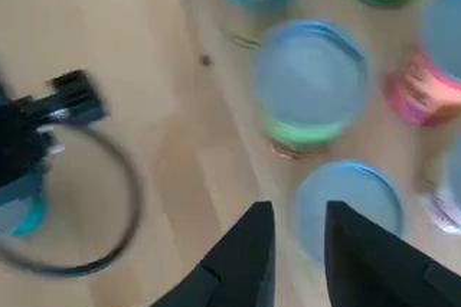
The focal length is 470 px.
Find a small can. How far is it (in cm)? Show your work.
Pixel: (311, 69)
Endpoints: (257, 97), (370, 70)
Span in the image = sqrt((370 - 257)^2 + (97 - 70)^2) = 116 px
Real span ≈ 6.4 cm
Depth = focal length * real span / span in the image = 470 * 6.4 / 116 = 25.9 cm
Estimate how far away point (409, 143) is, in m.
0.333
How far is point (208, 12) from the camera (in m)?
0.355
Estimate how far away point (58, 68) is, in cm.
50.6
